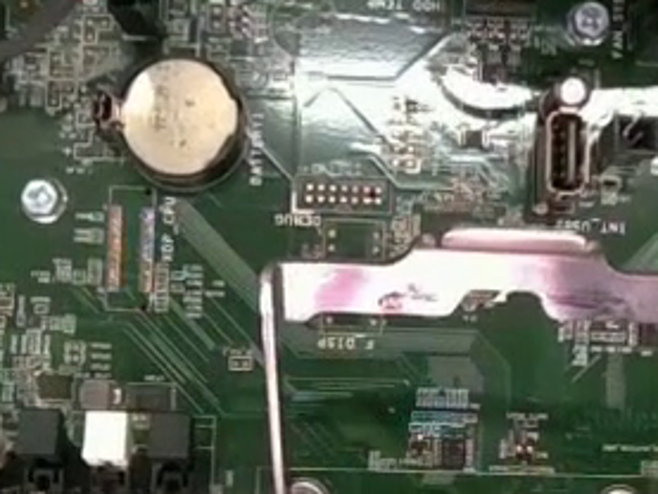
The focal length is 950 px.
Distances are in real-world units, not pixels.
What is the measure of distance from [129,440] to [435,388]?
0.171ft

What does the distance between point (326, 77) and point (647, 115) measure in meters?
0.06

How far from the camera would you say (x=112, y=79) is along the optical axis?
0.17m

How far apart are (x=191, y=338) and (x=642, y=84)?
0.09 meters

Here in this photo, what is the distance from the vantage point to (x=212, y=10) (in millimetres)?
175

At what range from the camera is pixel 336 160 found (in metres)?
0.17

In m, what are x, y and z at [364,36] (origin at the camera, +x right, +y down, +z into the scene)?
(0.007, -0.037, 0.173)

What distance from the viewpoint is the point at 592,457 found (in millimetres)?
159

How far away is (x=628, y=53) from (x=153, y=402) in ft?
0.34

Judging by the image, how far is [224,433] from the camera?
0.16 meters

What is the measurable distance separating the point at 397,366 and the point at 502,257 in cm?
2.6

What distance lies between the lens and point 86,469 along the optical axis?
0.16 metres

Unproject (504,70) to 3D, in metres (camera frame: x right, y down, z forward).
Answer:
(0.032, -0.031, 0.171)

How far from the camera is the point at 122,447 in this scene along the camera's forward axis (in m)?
0.15

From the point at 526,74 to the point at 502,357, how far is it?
51 millimetres

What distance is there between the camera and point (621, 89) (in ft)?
0.56

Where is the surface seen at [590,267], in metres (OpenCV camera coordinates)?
(0.046, 0.004, 0.164)

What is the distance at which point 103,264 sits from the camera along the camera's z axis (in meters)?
0.17
